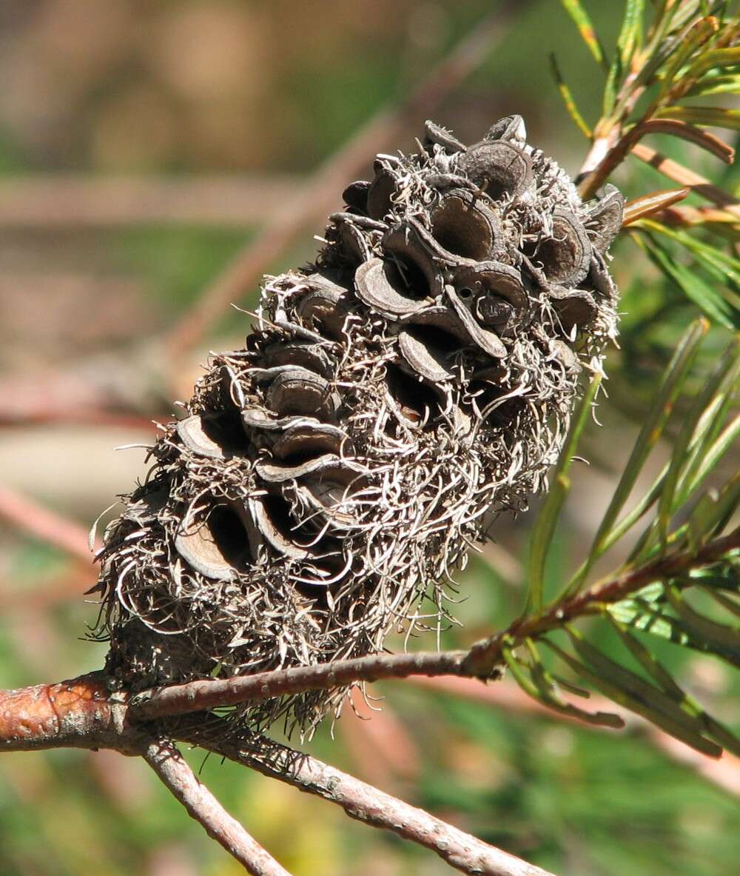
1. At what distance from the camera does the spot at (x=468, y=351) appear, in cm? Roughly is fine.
21 cm
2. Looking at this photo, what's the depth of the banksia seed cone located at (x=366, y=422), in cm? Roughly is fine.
20 cm
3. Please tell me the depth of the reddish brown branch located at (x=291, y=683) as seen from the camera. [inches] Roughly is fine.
7 in
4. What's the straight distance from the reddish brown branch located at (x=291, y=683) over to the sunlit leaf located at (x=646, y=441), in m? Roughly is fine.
0.05 m
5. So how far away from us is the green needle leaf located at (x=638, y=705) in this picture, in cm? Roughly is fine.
17 cm
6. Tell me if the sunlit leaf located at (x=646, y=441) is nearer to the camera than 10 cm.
no
